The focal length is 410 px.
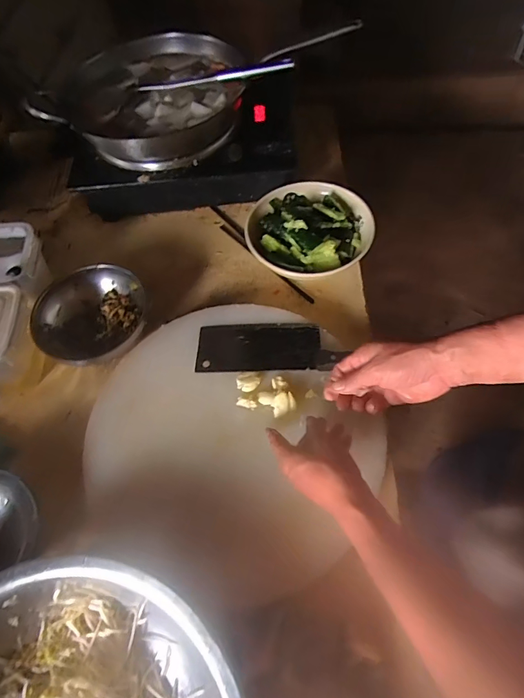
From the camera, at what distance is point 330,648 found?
433 millimetres

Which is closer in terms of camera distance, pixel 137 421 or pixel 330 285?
pixel 137 421

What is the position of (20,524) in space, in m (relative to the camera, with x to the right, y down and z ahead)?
(-0.294, 0.213, 0.493)

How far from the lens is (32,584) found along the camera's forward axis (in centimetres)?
40.7

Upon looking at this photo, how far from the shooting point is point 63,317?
64.4 cm

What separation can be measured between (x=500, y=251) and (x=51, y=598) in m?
2.058

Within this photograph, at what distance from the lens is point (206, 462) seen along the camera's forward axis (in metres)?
0.507

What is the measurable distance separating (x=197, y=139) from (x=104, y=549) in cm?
63.4

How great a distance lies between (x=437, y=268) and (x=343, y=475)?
5.646 ft

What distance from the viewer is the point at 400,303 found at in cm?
179.3

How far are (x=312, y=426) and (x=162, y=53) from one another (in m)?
0.815

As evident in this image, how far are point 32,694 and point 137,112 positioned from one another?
841 mm

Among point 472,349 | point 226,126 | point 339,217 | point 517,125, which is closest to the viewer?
point 472,349

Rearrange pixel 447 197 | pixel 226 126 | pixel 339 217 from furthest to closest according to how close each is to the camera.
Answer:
pixel 447 197 > pixel 226 126 > pixel 339 217

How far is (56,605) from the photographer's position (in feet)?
1.482

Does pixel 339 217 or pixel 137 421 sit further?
pixel 339 217

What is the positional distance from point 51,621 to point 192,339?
0.377 meters

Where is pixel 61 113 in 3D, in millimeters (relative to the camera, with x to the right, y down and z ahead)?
(-348, -409, 704)

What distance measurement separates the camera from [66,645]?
17.29 inches

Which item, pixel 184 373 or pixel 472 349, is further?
pixel 184 373

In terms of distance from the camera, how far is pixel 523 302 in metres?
1.817

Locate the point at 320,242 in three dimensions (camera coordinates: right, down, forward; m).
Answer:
(0.089, -0.163, 0.621)

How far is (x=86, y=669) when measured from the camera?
42.0cm
